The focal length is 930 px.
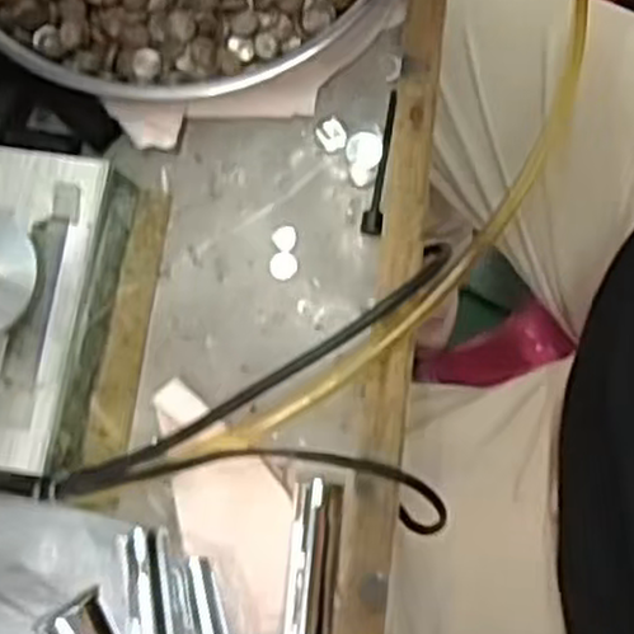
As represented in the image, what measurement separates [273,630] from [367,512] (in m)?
0.06

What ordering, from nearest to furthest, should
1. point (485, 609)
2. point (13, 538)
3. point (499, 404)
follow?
point (13, 538)
point (485, 609)
point (499, 404)

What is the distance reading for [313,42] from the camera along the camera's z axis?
15.61 inches

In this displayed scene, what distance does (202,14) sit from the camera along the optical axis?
39.5 cm

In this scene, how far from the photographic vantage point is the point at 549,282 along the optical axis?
0.54 m

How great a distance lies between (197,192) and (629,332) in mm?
199

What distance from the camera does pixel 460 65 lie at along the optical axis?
53.4 cm

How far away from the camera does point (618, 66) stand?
504mm

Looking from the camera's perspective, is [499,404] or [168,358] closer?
[168,358]

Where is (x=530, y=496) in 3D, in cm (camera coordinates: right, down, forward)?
(10.7, 8.7, 47.6)

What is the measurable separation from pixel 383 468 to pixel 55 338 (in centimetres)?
13.8

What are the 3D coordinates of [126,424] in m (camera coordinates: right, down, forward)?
(-0.080, 0.044, 0.416)

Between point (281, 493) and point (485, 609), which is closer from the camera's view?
point (281, 493)

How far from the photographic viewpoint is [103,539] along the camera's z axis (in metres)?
0.39

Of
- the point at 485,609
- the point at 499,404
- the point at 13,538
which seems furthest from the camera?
the point at 499,404

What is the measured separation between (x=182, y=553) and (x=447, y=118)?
293mm

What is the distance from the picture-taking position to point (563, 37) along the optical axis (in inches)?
20.94

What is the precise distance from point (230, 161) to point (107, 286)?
0.255ft

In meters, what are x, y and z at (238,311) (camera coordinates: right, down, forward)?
(-0.034, -0.004, 0.417)

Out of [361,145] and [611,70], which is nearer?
[361,145]

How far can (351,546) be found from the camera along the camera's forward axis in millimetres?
377

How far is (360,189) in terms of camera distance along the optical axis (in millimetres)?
422

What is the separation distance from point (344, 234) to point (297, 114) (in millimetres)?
61
